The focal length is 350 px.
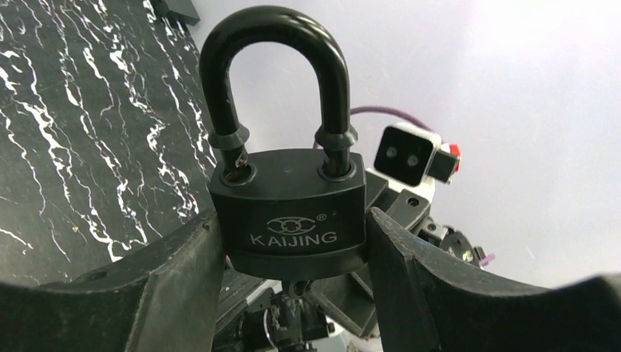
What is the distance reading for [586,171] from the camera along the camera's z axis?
1.851 feet

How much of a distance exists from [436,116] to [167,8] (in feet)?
1.910

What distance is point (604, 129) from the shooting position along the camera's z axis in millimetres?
543

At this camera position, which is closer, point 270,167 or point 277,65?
point 270,167

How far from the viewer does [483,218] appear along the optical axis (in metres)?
0.638

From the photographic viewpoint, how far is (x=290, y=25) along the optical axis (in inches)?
3.15

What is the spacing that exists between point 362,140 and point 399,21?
0.228 meters

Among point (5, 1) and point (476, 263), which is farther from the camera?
point (5, 1)

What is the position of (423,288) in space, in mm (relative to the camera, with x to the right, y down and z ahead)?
(27, 27, 83)

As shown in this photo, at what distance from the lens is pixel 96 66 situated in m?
0.513

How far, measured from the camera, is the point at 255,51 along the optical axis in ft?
2.467

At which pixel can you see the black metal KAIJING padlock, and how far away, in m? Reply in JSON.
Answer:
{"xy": [290, 210], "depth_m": 0.109}

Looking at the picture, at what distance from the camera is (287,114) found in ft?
2.444

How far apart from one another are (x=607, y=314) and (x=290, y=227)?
0.277 ft

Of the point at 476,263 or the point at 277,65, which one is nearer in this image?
the point at 476,263

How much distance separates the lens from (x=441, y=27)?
60.0 cm

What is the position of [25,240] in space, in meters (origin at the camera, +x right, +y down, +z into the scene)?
(-0.294, 0.067, 0.346)

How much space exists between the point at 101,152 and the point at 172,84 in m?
0.233
